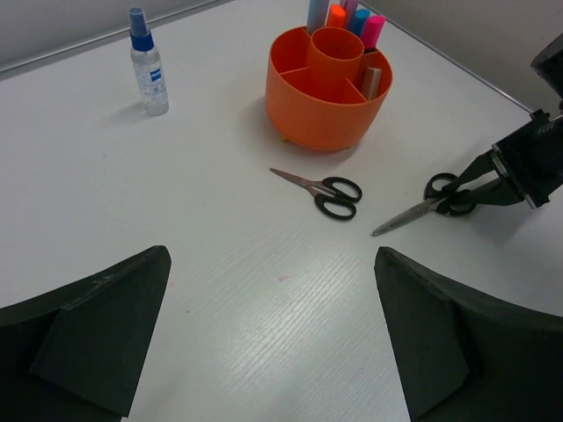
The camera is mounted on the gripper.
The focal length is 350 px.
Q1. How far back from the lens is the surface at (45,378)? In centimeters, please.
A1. 7.4 centimeters, roughly.

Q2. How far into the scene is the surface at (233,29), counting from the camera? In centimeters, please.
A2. It's roughly 56.3 centimeters from the lens.

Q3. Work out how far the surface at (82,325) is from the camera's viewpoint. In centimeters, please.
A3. Estimated at 8.7 centimeters.

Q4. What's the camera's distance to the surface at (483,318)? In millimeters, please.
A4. Estimated at 71 millimeters.

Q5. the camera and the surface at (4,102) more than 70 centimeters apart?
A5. Nope.

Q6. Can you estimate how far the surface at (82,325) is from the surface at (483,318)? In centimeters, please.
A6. That's roughly 9.4 centimeters.

